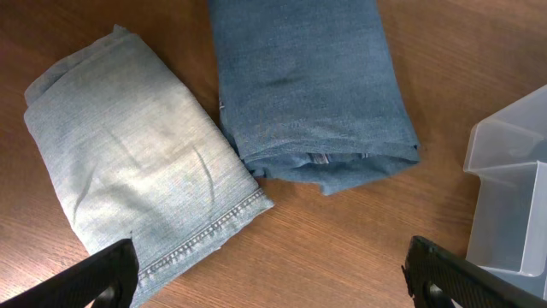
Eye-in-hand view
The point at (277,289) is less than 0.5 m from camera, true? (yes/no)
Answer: Yes
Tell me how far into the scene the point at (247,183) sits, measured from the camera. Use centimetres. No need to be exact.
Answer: Approximately 27 cm
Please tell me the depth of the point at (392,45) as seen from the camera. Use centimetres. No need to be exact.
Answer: Approximately 35 cm
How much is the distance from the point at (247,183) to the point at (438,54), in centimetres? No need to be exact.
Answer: Approximately 29 cm
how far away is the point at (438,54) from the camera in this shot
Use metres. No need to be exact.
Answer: Approximately 0.35 m
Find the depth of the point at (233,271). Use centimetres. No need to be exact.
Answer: Approximately 29 cm
